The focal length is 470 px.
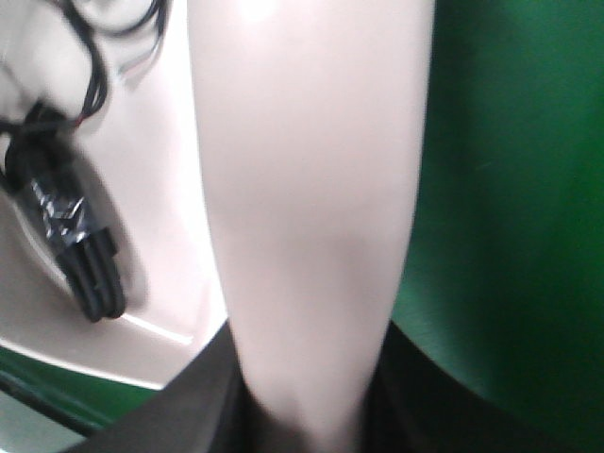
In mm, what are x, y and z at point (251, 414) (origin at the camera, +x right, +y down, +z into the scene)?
(-10, 39, 88)

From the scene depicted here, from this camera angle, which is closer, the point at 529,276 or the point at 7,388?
the point at 529,276

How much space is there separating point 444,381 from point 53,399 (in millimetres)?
263

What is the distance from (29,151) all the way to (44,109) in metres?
0.026

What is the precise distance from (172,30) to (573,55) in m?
0.198

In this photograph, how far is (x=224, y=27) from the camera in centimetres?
6.9

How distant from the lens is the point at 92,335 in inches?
9.61

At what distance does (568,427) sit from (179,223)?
0.235 metres

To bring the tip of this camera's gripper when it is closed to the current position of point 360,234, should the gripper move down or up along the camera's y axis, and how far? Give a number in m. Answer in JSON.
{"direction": "up", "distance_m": 0.026}

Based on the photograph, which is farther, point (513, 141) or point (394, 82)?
point (513, 141)

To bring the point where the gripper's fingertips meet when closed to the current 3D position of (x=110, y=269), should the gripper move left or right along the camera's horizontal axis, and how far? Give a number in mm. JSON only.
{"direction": "left", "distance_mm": 98}

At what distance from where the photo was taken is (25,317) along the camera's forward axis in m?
0.233

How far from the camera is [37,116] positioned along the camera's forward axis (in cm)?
24.2

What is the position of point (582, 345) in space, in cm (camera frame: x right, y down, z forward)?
(14.4, 7.0, 24.0)

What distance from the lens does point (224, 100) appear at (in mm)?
72

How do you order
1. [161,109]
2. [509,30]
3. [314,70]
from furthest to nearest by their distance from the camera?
[161,109] → [509,30] → [314,70]

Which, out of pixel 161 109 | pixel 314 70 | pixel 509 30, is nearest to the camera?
pixel 314 70

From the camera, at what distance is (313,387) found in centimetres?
8.4

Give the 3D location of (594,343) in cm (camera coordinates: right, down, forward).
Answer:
(14.9, 6.8, 23.9)

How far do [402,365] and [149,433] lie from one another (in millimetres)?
42

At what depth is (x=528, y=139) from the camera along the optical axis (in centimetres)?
23.0

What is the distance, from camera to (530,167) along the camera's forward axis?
231mm

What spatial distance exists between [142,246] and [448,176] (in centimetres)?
16.9

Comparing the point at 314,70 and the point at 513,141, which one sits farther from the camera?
the point at 513,141

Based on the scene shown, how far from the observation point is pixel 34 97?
0.813 feet

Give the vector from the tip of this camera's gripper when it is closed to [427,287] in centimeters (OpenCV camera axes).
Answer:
(6.5, 1.1, 12.4)

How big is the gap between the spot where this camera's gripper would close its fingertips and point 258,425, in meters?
0.034
